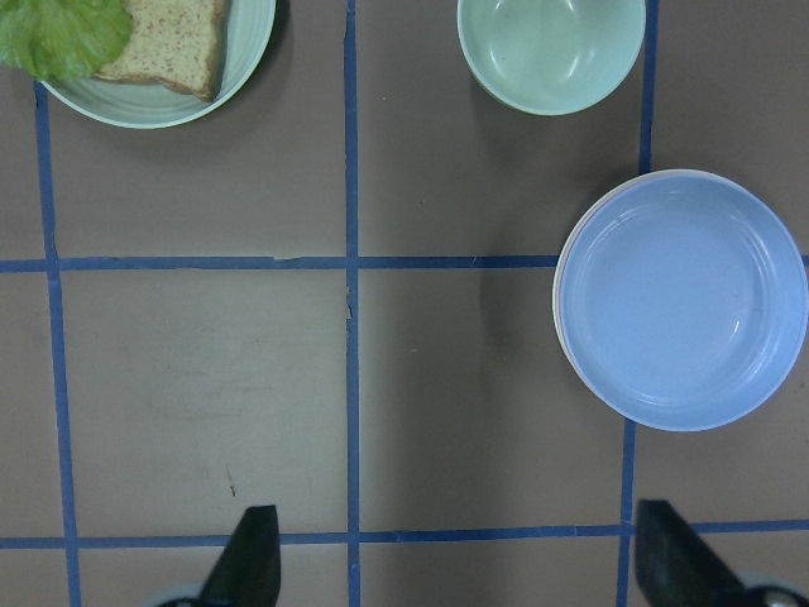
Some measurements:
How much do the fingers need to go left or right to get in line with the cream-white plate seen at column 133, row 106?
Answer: Left by 8.8 inches.
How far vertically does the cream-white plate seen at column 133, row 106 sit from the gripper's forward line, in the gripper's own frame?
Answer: Up by 7.1 inches.
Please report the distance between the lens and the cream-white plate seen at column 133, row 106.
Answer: Approx. 17.8 inches.
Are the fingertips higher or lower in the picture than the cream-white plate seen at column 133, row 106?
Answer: Lower.
